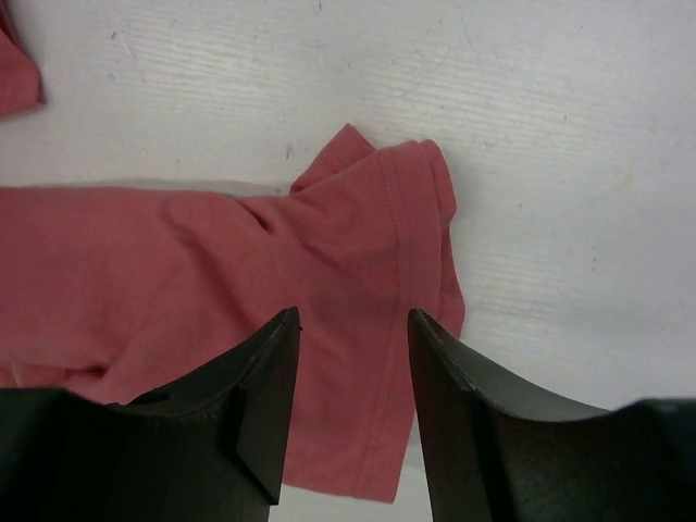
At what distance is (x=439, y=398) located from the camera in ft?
0.31

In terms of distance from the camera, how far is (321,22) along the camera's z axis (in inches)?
7.52

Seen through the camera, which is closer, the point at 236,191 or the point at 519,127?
the point at 519,127

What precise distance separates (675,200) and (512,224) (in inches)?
2.82

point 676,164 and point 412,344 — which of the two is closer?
point 412,344

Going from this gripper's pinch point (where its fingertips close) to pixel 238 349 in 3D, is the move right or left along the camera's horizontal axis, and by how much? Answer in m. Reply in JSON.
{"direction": "left", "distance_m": 0.027}

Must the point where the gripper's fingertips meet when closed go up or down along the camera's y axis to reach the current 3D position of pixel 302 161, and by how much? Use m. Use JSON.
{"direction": "up", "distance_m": 0.070}

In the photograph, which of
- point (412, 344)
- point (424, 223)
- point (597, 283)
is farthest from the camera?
point (597, 283)

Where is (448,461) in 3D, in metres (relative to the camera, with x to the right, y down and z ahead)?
(0.019, 0.039, 0.086)

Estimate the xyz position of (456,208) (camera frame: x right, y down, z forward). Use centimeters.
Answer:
(4.3, -2.6, 18.6)

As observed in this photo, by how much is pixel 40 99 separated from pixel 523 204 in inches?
9.79

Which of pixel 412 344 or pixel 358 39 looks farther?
pixel 358 39

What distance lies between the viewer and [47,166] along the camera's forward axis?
0.23m

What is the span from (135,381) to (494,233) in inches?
7.13

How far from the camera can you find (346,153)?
19.4cm

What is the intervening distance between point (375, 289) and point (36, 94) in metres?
0.20

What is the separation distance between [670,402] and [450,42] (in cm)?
18.9

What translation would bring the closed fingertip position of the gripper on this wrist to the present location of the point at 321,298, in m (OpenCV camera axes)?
(-0.014, -0.004, 0.040)

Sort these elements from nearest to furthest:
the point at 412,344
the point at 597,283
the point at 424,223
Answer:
the point at 412,344, the point at 424,223, the point at 597,283

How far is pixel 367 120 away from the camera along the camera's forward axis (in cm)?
20.0

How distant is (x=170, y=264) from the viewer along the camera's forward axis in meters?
0.19

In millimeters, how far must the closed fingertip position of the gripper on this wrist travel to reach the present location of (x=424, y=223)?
58

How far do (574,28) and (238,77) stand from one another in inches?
5.93

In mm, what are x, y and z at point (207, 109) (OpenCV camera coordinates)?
(-73, -78, 208)

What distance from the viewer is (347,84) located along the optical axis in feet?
0.65

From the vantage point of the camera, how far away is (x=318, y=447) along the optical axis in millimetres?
206

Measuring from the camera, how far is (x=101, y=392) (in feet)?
0.64
